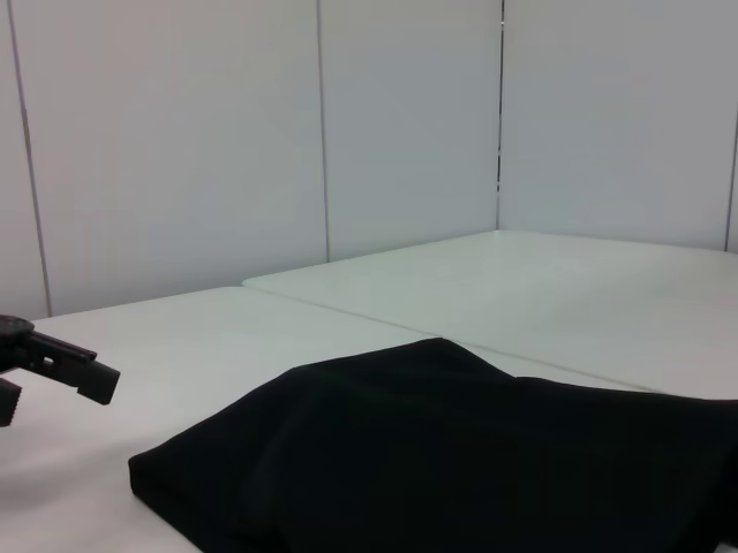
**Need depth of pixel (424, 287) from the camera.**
34.7 in.

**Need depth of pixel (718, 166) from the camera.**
40.4 in.

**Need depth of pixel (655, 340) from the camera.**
25.1 in.

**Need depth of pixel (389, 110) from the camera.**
44.7 in.

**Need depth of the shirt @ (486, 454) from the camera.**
16.3 in.

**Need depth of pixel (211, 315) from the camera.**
30.7 in.

